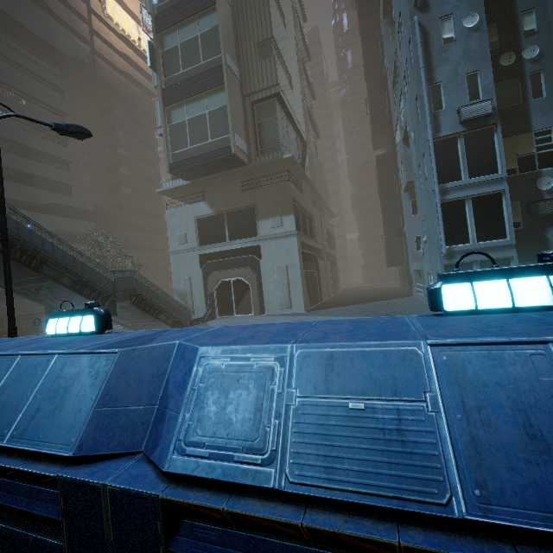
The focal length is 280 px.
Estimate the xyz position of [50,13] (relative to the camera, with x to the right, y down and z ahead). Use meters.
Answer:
(-27.17, -31.64, 33.25)

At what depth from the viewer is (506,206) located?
12383mm

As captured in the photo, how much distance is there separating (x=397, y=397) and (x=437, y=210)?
46.6 ft

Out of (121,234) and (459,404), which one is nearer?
(459,404)

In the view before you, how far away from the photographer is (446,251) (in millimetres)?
12906

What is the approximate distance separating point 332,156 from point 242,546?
82838mm

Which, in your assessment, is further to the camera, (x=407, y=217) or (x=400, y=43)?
(x=407, y=217)

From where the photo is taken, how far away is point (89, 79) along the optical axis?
39.2m

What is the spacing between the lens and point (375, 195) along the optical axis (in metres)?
59.7

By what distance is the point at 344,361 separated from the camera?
6.54 ft

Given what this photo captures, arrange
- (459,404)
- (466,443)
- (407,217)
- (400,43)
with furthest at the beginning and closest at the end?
1. (407,217)
2. (400,43)
3. (459,404)
4. (466,443)

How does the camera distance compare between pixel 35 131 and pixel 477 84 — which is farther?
pixel 35 131

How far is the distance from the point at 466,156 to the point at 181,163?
18524mm

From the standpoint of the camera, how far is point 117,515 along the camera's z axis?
2.00 meters

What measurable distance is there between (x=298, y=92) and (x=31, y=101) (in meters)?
29.8

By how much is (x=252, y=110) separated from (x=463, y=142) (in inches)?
638

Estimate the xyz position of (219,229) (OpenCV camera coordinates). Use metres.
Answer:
(-4.93, -4.04, 23.72)

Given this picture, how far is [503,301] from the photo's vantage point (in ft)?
8.26

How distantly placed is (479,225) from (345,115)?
67.6 m

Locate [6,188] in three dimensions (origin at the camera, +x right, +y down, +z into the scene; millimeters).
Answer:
(-26199, -8510, 26828)

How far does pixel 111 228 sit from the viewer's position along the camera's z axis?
37.8 metres

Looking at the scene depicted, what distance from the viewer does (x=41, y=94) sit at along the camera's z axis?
104ft

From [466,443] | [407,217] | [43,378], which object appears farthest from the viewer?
[407,217]
